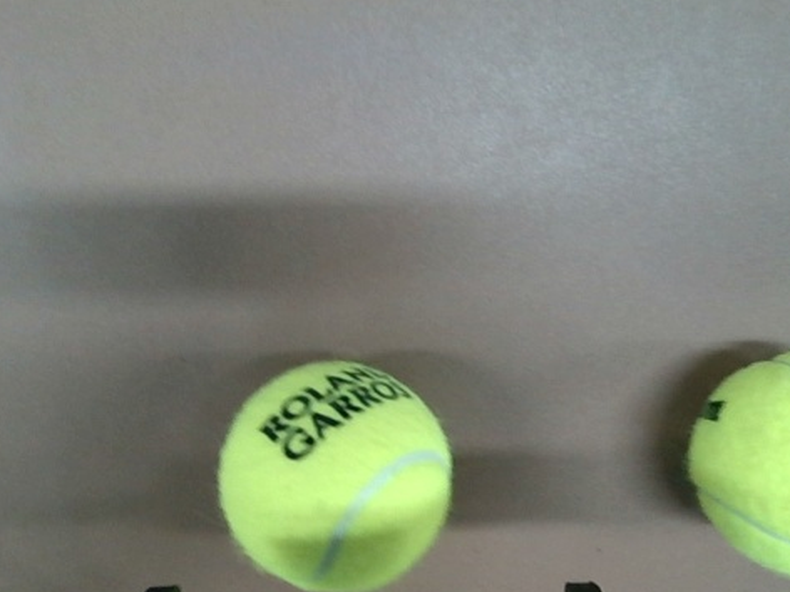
- the printed ball at pixel (x=333, y=475) breadth: 66 millimeters
- depth reading for the printed ball at pixel (x=333, y=475): 166 millimeters
